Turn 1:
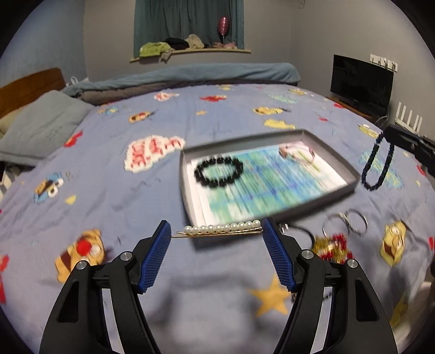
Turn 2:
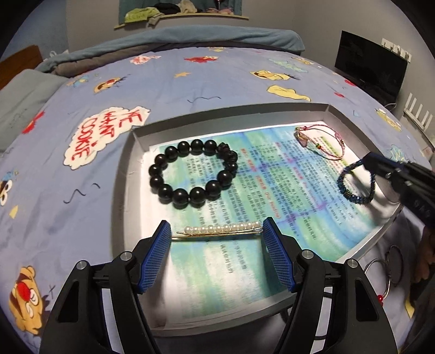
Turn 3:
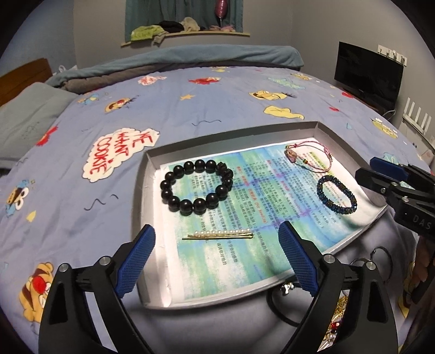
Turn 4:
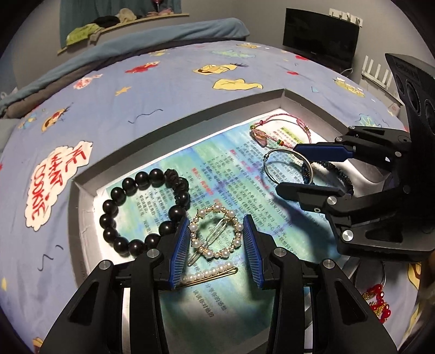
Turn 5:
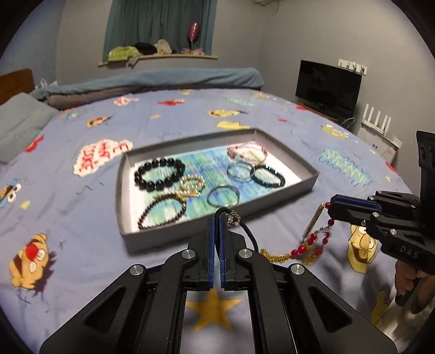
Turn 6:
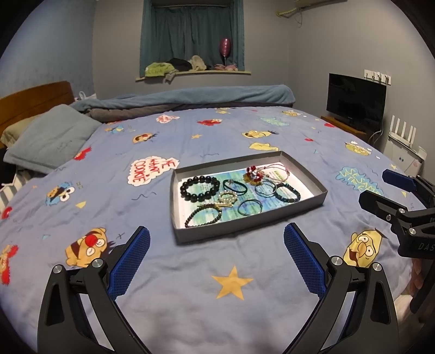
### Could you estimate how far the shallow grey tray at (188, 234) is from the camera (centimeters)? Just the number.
24.4

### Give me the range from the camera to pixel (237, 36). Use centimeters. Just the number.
175.6

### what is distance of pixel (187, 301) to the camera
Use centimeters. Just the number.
16.9

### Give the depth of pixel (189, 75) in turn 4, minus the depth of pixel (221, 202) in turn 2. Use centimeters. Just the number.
19.3

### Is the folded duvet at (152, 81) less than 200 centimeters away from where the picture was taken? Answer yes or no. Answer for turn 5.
Yes

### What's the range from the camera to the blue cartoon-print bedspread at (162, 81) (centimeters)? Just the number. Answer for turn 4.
32.2

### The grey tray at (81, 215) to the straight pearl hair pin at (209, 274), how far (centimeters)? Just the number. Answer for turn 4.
12.5

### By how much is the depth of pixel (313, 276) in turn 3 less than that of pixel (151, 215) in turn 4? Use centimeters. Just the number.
7.2

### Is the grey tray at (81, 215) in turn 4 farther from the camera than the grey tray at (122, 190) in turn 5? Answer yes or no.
No

